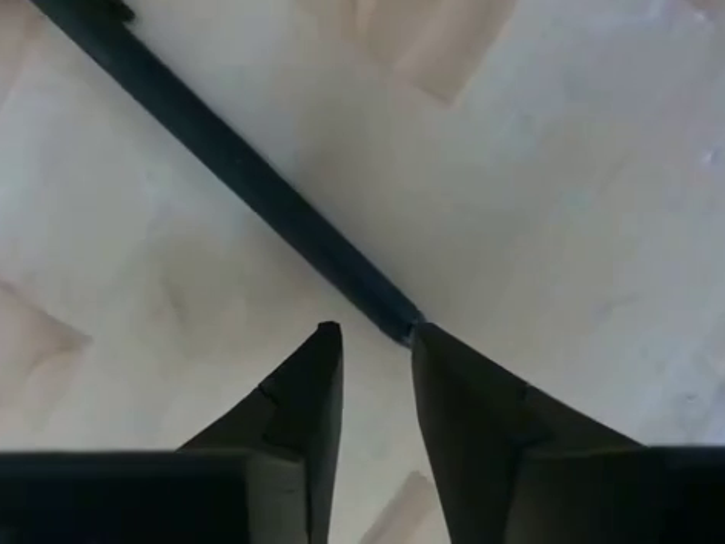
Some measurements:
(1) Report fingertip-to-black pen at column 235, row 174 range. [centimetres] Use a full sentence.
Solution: The separation between the fingertips and the black pen at column 235, row 174 measures 5.2 cm.
